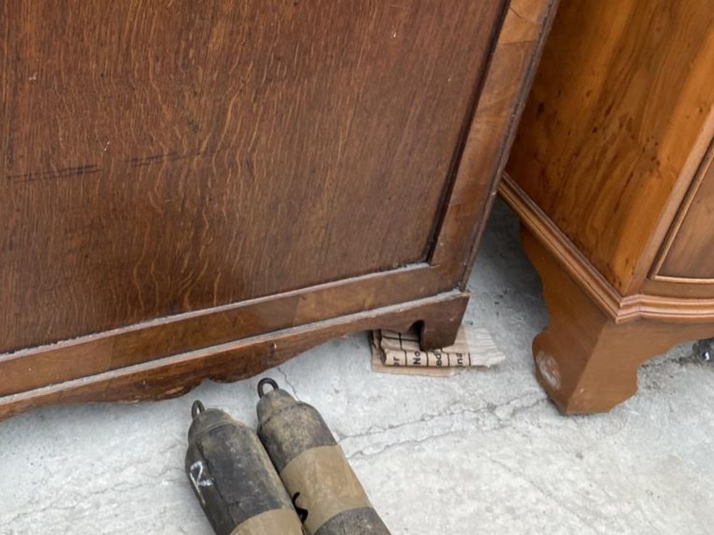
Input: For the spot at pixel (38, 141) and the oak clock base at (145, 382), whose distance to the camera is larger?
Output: the oak clock base at (145, 382)
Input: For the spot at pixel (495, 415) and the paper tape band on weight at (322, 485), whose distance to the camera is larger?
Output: the spot at pixel (495, 415)
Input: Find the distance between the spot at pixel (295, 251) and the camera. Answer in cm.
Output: 107.6 cm
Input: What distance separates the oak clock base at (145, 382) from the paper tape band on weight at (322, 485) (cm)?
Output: 14.8 cm
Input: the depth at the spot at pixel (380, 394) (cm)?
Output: 118.5 cm
